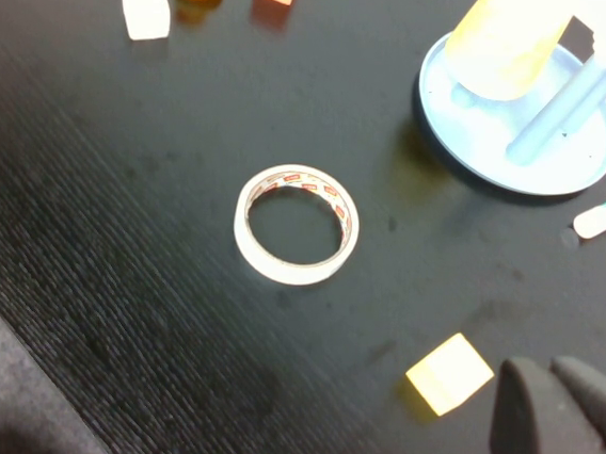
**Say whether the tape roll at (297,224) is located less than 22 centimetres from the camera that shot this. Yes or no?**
no

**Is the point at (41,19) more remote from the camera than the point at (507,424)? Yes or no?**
yes

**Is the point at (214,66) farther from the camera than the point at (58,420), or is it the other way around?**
the point at (58,420)

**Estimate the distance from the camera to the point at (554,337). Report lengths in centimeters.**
about 50.5 centimetres

